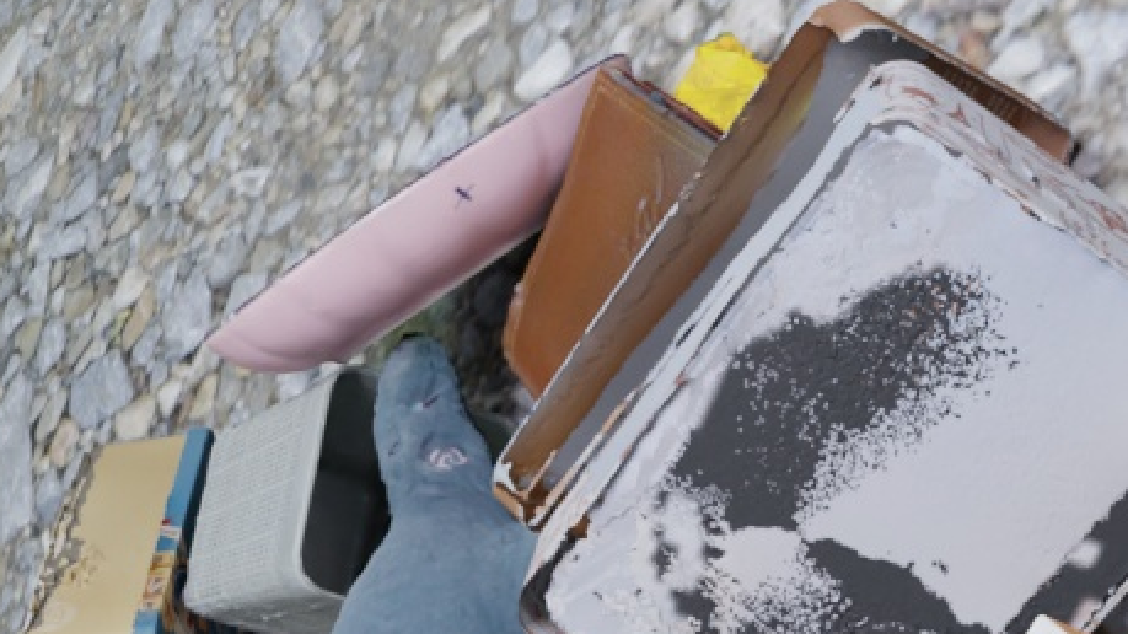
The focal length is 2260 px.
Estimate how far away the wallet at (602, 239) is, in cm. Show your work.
Endpoints: (691, 109), (508, 367)
True span ≈ 10.7 cm
Apparent span = √((691 − 508)² + (367 − 109)²) = 316 px
Depth = focal length × true span / apparent span = 2260 × 10.7 / 316 = 76.5 cm
